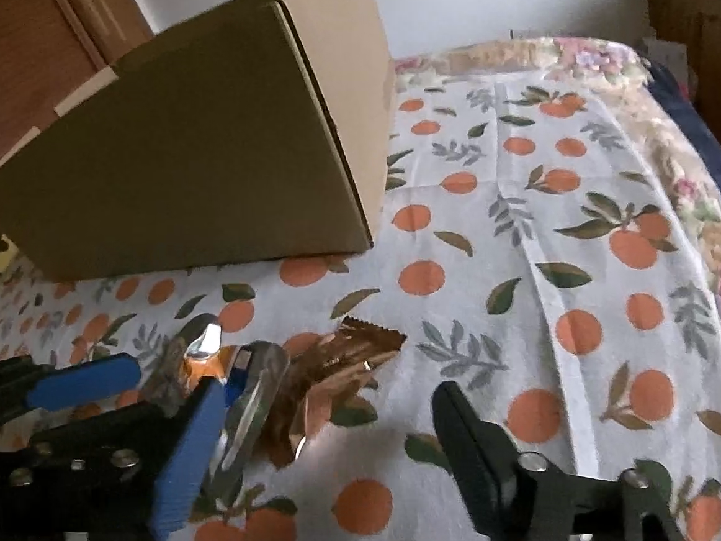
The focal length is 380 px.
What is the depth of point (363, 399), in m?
0.142
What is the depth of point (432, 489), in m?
0.112
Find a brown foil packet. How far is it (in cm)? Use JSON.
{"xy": [339, 369], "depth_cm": 14.2}
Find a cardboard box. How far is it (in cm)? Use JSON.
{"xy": [214, 151], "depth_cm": 15.1}
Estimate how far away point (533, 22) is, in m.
1.292
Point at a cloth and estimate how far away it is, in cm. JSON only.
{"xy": [556, 275], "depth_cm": 14.5}
